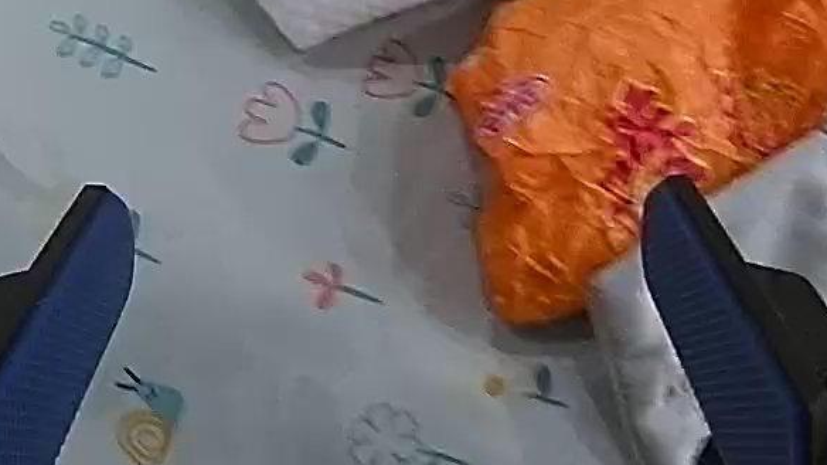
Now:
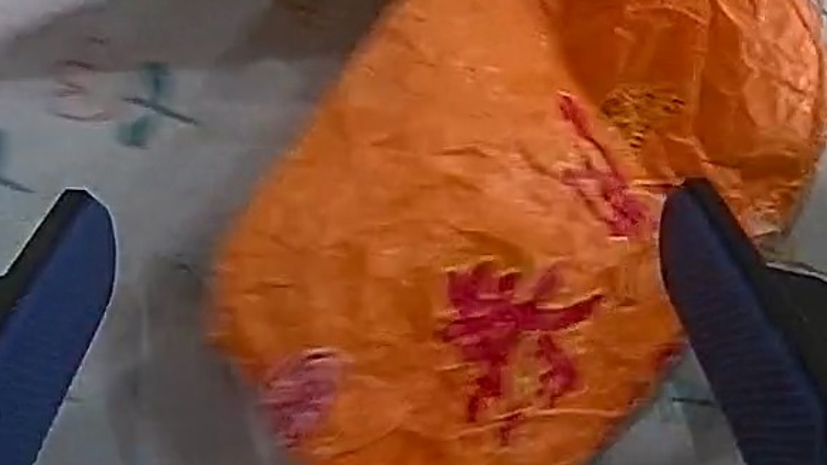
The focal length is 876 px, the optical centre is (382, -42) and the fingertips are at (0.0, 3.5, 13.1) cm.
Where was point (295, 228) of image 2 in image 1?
[526, 181]
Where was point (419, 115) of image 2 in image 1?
[608, 98]
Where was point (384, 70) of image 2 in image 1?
[580, 63]
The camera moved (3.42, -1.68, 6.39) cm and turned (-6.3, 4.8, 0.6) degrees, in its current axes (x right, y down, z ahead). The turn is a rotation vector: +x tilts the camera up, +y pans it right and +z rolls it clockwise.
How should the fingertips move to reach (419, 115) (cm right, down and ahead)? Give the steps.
In image 1: (608, 98)
Lens distortion: too large to triangulate
Estimated depth ≈ 12.9 cm
Right of the camera = (x − centre x) × depth ÷ focal length = (419 − 382) × 12.9 ÷ 876 = 0.5 cm
Down from the camera = (y − centre y) × depth ÷ focal length = (115 − (-42)) × 12.9 ÷ 876 = 2.3 cm
From the fingertips = (right, down, depth) − fingertips = (0.5, 2.3, 12.9) − (0.0, 3.5, 13.1) = (0.5, -1.2, -0.2) cm
Between the fingers? maybe
